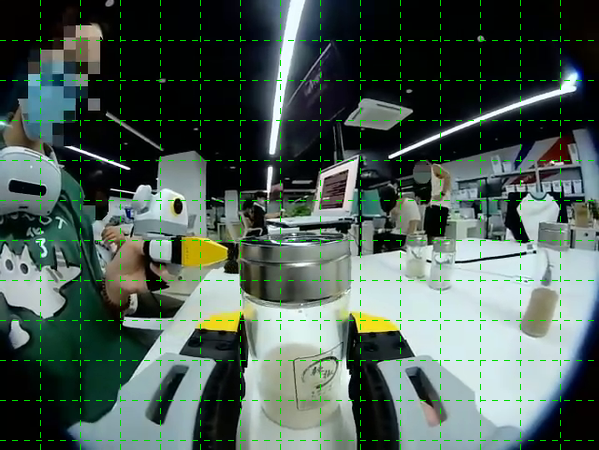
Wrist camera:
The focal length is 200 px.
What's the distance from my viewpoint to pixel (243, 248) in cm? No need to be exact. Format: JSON {"value_cm": 8}
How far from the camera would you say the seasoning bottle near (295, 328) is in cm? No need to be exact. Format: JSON {"value_cm": 7}
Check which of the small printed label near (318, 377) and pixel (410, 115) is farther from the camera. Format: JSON {"value": "pixel (410, 115)"}
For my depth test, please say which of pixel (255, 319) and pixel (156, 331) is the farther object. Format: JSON {"value": "pixel (156, 331)"}
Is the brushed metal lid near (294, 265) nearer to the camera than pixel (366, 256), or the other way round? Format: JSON {"value": "brushed metal lid near (294, 265)"}
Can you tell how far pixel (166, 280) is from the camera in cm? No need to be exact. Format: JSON {"value_cm": 20}
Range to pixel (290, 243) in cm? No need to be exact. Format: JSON {"value_cm": 8}
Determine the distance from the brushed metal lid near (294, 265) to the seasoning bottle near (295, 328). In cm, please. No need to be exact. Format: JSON {"value_cm": 3}
